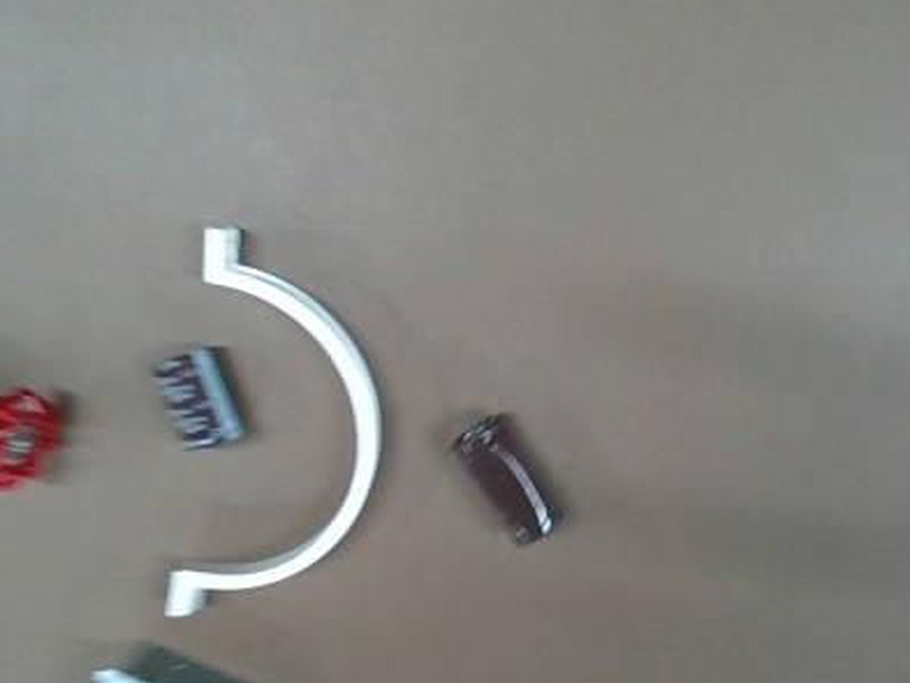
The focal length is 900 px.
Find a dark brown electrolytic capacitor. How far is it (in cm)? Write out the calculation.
Location: (487, 450)
Endpoints: (474, 424), (548, 534)
Apparent span = sqrt((548 - 474)**2 + (534 - 424)**2) = 133 px
Actual span ~ 6.7 cm
Distance from the camera = focal length * actual span / apparent span = 900 * 6.7 / 133 = 45.3 cm
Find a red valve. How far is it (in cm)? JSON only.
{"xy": [12, 443], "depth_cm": 42.7}
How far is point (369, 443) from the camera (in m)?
0.437
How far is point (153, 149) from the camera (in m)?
0.426
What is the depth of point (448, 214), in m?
0.432
